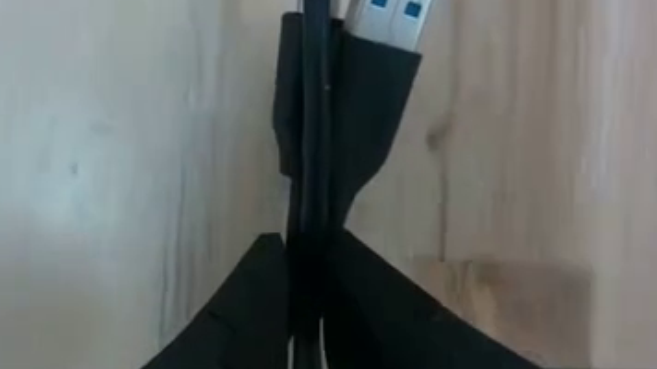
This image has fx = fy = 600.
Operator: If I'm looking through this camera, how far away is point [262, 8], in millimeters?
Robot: 118 millimeters
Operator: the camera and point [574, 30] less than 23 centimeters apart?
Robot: yes
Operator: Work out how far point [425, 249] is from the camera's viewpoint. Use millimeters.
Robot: 124 millimeters
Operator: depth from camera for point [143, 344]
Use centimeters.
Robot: 11.3 centimeters
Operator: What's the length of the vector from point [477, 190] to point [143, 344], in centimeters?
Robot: 7.3 centimeters
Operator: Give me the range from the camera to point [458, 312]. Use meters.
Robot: 0.126 meters
